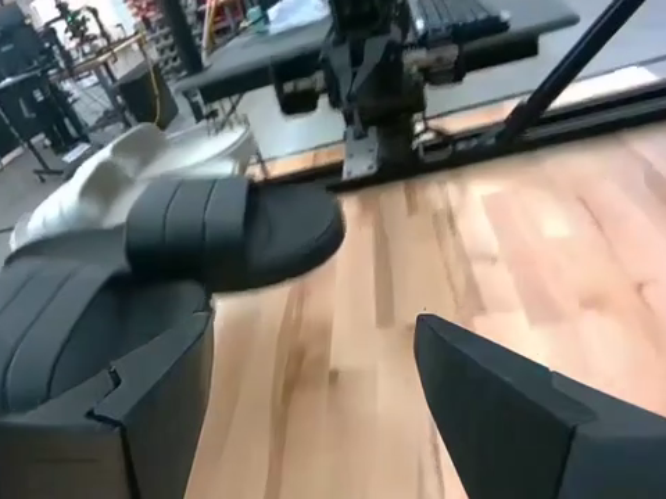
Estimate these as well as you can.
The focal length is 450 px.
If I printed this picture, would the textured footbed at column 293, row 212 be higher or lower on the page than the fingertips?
higher
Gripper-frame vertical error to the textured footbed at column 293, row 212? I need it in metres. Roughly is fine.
0.03 down
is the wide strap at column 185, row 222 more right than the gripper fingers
no
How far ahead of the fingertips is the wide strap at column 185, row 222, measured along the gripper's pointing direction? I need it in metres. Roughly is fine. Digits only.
0.19
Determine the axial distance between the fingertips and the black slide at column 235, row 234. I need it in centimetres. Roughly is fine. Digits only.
18
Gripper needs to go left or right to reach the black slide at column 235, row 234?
left
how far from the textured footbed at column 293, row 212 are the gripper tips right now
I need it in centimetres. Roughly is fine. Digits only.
22
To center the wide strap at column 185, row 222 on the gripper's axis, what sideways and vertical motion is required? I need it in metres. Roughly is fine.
0.07 left / 0.03 down
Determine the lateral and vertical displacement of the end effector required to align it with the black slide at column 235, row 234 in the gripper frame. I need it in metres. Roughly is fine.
0.04 left / 0.03 down
